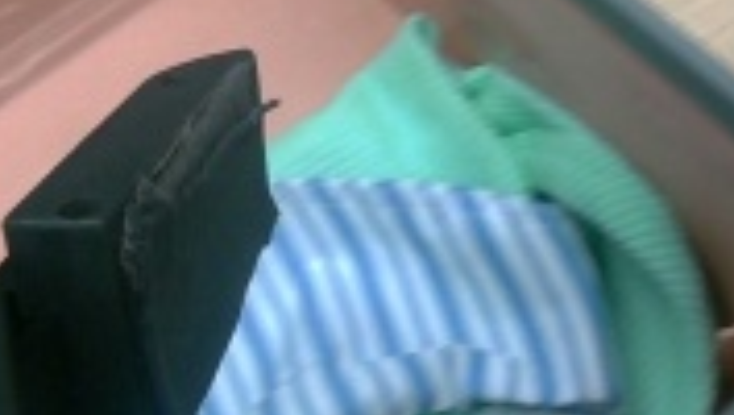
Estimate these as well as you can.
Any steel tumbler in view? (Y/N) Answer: N
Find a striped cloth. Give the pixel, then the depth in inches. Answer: (404,292), 8.3 in
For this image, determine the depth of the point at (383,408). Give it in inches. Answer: 7.6 in
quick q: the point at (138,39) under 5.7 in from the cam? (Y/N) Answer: N
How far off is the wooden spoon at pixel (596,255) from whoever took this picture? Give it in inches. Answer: I can't find the wooden spoon in this picture.
